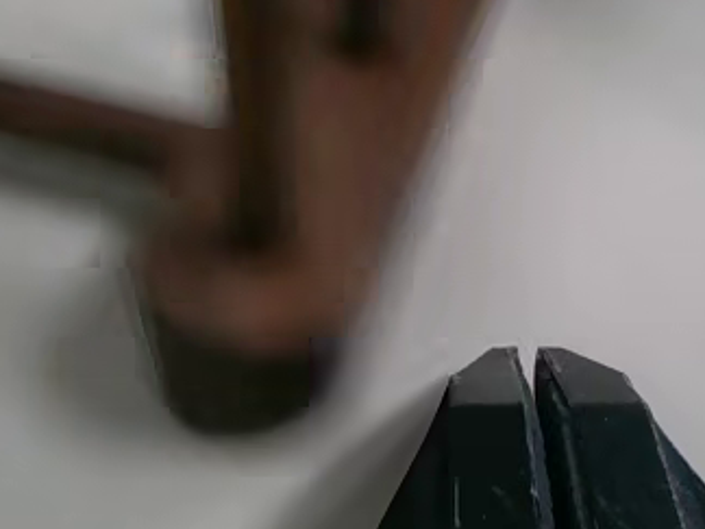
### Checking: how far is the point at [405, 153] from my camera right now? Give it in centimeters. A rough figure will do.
10

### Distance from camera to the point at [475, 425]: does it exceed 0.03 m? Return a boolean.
True

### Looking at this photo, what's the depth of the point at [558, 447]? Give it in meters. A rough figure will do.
0.07

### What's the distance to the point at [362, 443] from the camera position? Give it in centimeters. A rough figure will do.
10

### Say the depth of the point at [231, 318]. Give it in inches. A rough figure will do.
3

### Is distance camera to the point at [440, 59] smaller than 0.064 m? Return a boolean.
False

